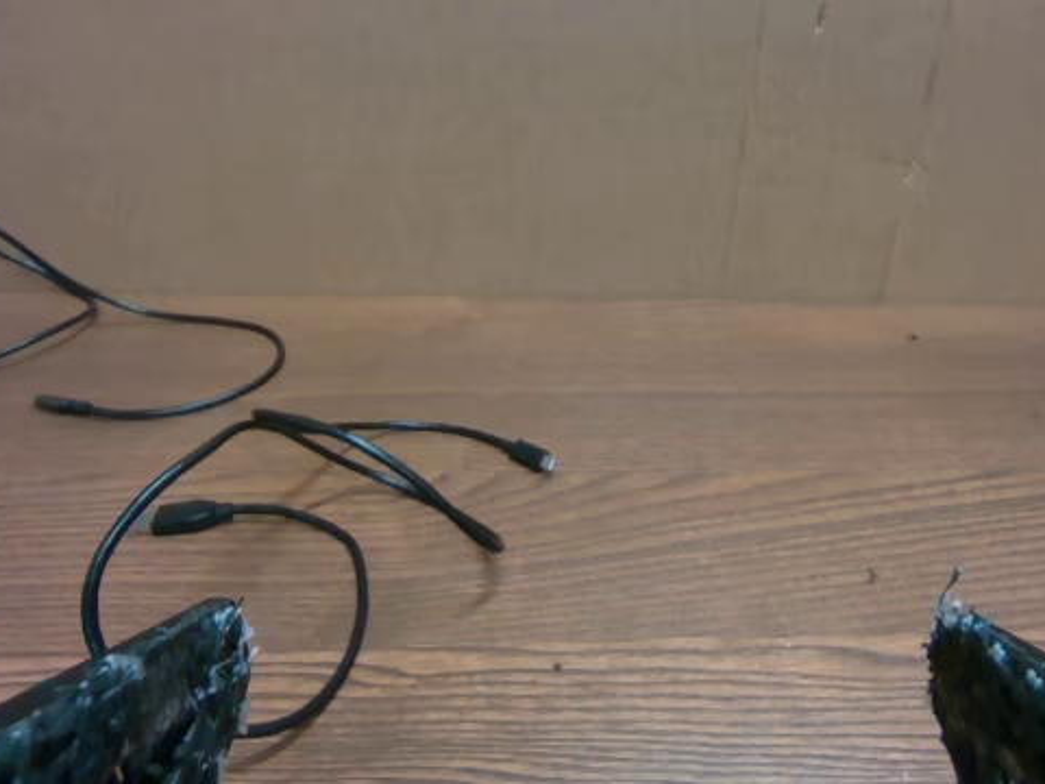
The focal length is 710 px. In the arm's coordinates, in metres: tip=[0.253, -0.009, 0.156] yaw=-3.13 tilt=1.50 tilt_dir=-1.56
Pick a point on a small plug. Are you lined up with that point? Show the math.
Small plug: pixel (190, 515)
Going straight down, the gripper lands: below the image
Gap right in the image ≈ -0.198 m
Gap up in the image ≈ 0.206 m
Image right, in the arm's axes = (cos(yaw), sin(yaw)) = (cos(-3.13), sin(-3.13)) = (-1.000, -0.012)
Image up, in the arm's axes = (-sin(yaw), cos(yaw)) = (0.012, -1.000)
Move = gap right · image right + gap up · image up = -0.198 · (-1.000, -0.012) + 0.206 · (0.012, -1.000) = (0.200, -0.204) m
New position = tip + move = (0.253, -0.009) + (0.200, -0.204) = (0.453, -0.213) m
Distance to move = √(0.200² + (-0.204)²) = 0.286 m
Lined up (within 0.02 m)? 0.286 ≥ 0.02, so no
